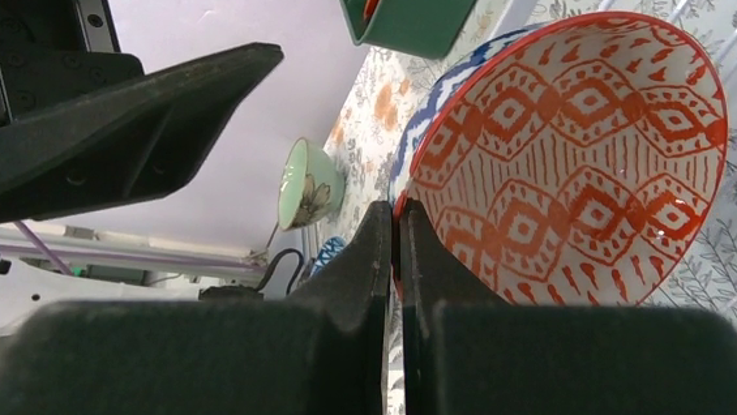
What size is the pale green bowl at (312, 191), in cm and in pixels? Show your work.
Physical span ≈ 9.8 cm
Edges: (311, 142), (311, 223)
Apparent span = 223 - 142 = 81 px
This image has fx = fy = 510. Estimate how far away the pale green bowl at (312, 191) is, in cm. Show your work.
Distance from the camera = focal length × physical span / apparent span = 510 × 9.8 / 81 = 61.7 cm
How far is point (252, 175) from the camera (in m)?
0.867
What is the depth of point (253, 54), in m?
0.156
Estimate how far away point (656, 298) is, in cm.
23.5
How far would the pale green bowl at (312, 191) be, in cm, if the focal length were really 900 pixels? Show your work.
Distance from the camera = focal length × physical span / apparent span = 900 × 9.8 / 81 = 108.9 cm
